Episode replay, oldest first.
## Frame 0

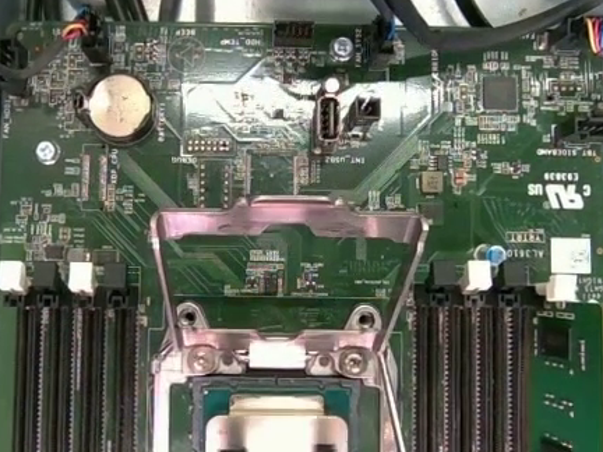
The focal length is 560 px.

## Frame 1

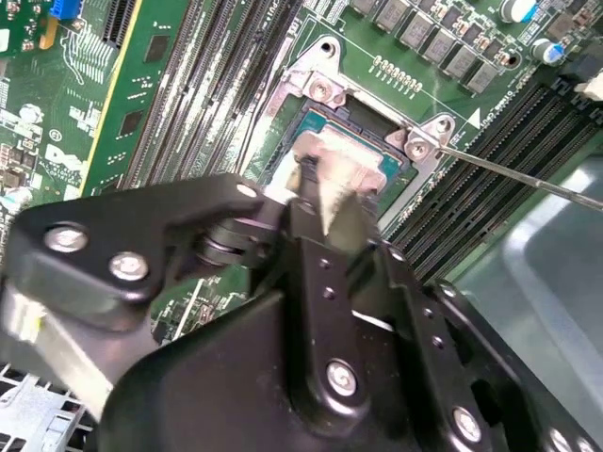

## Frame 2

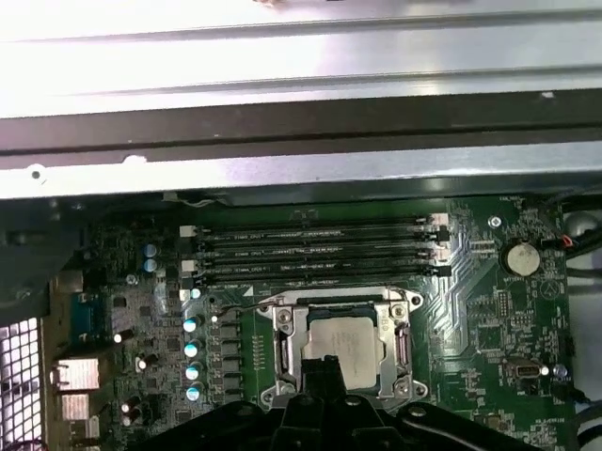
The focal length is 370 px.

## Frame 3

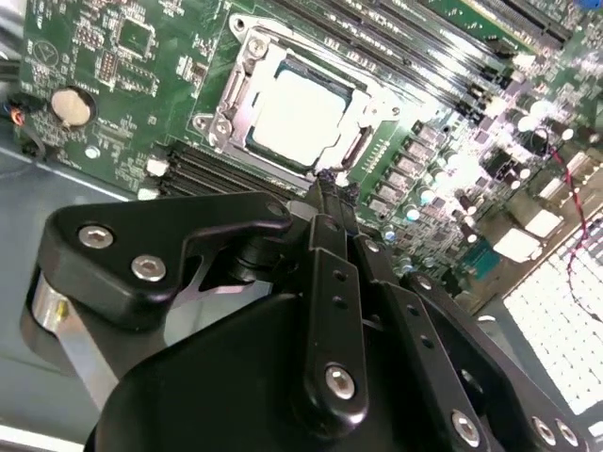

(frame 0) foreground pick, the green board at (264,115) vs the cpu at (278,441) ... The cpu
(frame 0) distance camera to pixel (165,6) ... 193 mm
